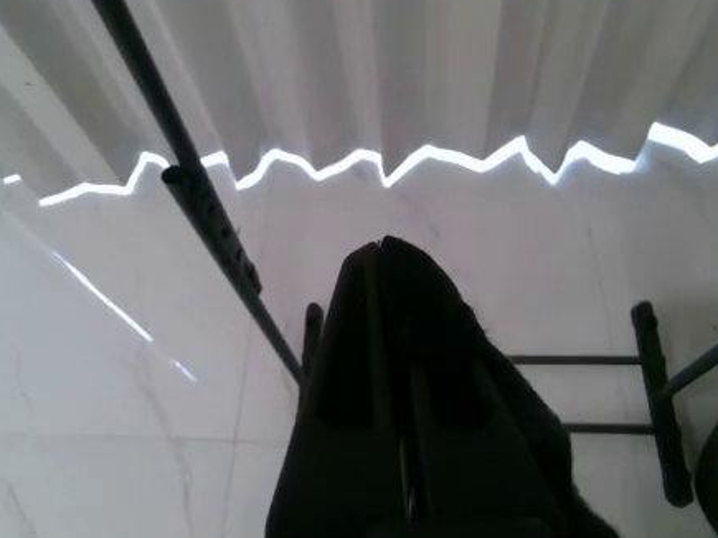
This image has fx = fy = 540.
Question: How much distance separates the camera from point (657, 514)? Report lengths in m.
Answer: 1.00m.

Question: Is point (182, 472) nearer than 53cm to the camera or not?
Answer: No.

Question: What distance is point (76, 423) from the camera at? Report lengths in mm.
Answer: 1168mm.

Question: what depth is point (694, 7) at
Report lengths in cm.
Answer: 99cm.

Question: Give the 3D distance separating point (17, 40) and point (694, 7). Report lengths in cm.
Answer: 128cm.

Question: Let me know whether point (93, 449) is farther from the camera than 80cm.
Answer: Yes.

